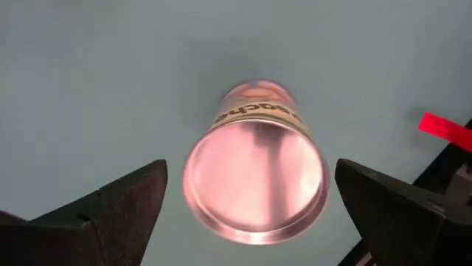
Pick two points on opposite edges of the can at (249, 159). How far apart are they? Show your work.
Real span ≈ 7.3 cm
Opposite edges: (206, 133), (324, 205)
Span in the image = √((324 - 206)² + (205 - 133)²) = 138 px
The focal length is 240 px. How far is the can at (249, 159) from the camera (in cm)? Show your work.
Distance from the camera = focal length · real span / span in the image = 240 · 7.3 / 138 = 12.7 cm
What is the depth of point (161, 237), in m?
0.305
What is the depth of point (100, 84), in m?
0.226
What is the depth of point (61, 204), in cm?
30.5
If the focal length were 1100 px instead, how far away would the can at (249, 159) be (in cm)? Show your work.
Distance from the camera = focal length · real span / span in the image = 1100 · 7.3 / 138 = 58.2 cm
